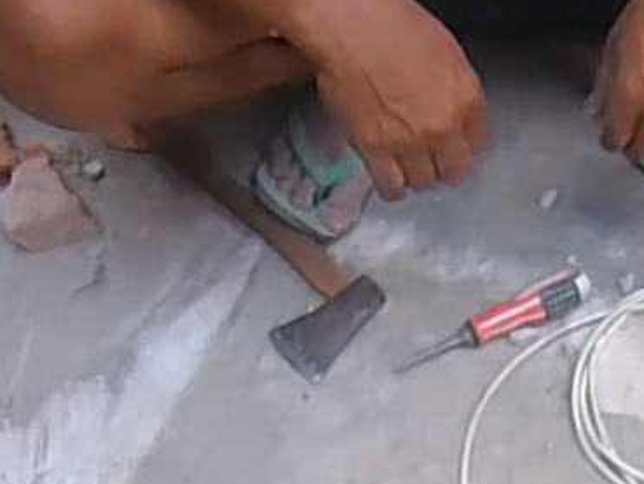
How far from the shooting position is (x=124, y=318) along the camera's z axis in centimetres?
95.3

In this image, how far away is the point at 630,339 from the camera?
868mm

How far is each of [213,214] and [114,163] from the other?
120 mm

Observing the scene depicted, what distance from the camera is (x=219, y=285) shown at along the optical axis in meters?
0.961

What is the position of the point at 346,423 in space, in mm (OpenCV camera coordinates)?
(20, 148, 862)

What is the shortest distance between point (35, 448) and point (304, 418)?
8.39 inches

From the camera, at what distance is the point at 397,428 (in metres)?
0.852

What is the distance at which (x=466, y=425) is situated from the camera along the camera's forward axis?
0.844m

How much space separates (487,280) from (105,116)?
1.181ft

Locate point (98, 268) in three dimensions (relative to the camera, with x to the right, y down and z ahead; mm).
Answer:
(-195, 25, 990)

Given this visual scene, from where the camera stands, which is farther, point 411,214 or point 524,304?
point 411,214

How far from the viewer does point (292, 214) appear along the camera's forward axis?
96.6 cm

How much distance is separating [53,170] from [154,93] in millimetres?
293

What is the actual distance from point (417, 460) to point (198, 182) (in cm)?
35.2

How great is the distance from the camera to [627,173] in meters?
0.981

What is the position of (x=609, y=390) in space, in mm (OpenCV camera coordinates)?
(235, 121, 844)

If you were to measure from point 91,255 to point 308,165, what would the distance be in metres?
0.209

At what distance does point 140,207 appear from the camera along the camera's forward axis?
3.376 feet

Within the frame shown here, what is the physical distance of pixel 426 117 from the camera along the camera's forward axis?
0.653 m
